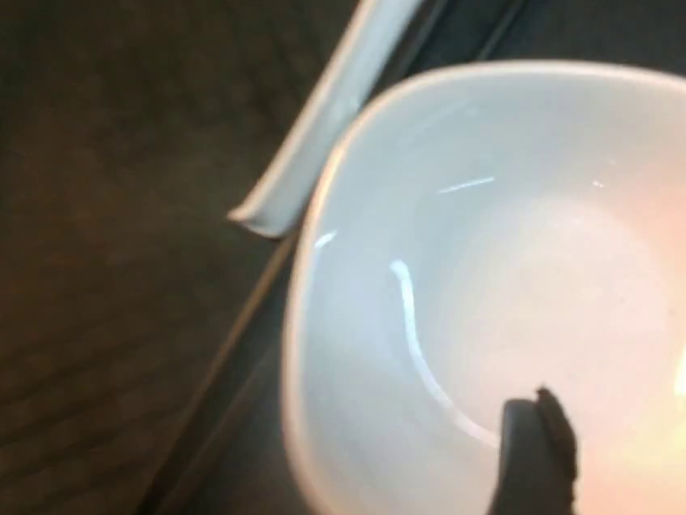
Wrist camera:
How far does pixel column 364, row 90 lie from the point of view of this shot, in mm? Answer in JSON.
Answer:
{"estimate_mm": 232}
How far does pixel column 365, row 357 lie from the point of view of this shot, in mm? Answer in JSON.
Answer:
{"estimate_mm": 203}
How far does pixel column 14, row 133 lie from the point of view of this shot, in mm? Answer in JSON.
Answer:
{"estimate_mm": 252}
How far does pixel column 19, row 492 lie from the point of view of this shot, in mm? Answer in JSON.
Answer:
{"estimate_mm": 233}
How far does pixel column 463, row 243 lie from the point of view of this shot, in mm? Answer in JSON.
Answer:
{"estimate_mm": 212}
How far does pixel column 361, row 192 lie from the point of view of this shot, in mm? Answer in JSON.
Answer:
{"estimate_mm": 200}
